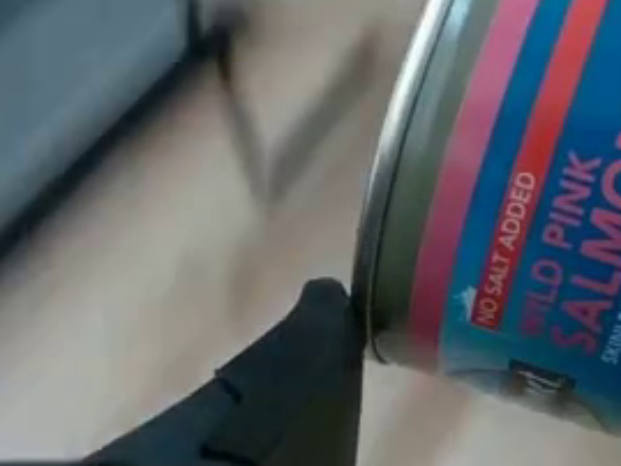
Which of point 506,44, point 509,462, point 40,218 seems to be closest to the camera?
point 506,44

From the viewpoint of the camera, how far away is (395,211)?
87mm

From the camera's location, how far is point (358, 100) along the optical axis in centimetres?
43.2

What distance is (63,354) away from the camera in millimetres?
376

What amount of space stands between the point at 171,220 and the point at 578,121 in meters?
0.346

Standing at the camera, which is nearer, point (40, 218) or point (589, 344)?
point (589, 344)

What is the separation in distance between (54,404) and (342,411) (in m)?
0.305

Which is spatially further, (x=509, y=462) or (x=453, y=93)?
(x=509, y=462)

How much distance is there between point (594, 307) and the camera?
8.3 cm

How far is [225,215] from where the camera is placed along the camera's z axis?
0.404 m

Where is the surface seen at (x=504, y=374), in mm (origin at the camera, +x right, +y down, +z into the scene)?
(25, 18, 94)

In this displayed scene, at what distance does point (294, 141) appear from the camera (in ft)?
1.391

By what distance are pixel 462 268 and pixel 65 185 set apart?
15.01 inches

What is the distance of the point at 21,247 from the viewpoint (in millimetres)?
413

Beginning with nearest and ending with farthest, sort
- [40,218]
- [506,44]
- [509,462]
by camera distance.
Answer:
[506,44]
[509,462]
[40,218]

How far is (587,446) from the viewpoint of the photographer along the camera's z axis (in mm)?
298

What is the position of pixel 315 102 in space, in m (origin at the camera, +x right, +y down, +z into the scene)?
(0.004, -0.076, 0.438)

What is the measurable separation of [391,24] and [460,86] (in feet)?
1.304

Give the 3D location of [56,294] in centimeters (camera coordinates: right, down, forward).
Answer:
(-12.2, 2.9, 39.6)

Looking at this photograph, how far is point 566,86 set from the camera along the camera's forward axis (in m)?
0.078

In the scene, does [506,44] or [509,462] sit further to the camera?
[509,462]

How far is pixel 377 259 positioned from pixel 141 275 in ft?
1.031
